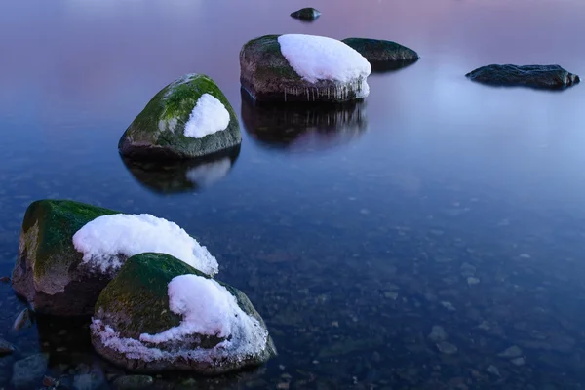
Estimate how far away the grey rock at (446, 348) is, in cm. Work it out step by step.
Opposite edges: (435, 344), (457, 350)
True size ≈ 24.3 cm
Size in the image = √((457 - 435)² + (350 - 344)²) = 23 px
Focal length ≈ 660 px
Depth = focal length × true size / size in the image = 660 × 24.3 / 23 = 697.3 cm
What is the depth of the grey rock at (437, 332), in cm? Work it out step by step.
Opposite edges: (428, 335), (447, 335)
True size ≈ 20.7 cm
Size in the image = 447 - 428 = 19 px
Depth = focal length × true size / size in the image = 660 × 20.7 / 19 = 719.1 cm
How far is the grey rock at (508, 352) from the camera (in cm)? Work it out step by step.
Opposite edges: (498, 356), (520, 349)
True size ≈ 25.0 cm
Size in the image = √((520 - 498)² + (356 - 349)²) = 23 px
Depth = focal length × true size / size in the image = 660 × 25.0 / 23 = 717.4 cm
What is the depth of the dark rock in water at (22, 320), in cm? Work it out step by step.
Opposite edges: (28, 308), (13, 329)
True size ≈ 29.0 cm
Size in the image = √((28 - 13)² + (329 - 308)²) = 26 px
Depth = focal length × true size / size in the image = 660 × 29.0 / 26 = 736.2 cm
